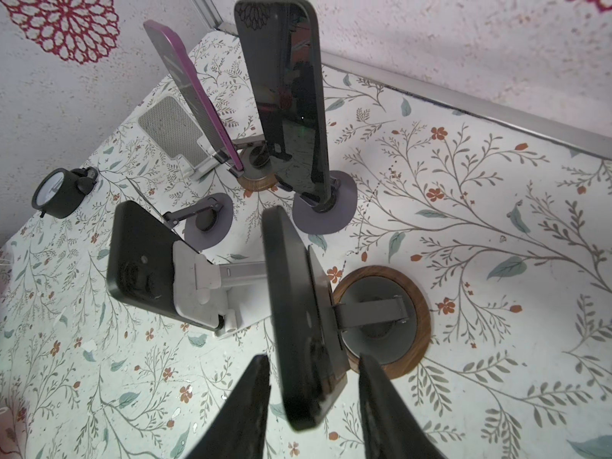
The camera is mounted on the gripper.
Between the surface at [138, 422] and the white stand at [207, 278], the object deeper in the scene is the surface at [138, 422].
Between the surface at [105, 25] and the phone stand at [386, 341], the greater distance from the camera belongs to the surface at [105, 25].
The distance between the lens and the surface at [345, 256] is 277 millimeters.
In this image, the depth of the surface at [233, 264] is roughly 250 millimeters.
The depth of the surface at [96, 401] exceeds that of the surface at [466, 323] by 112 millimeters.
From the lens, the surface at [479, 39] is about 269 millimeters away.
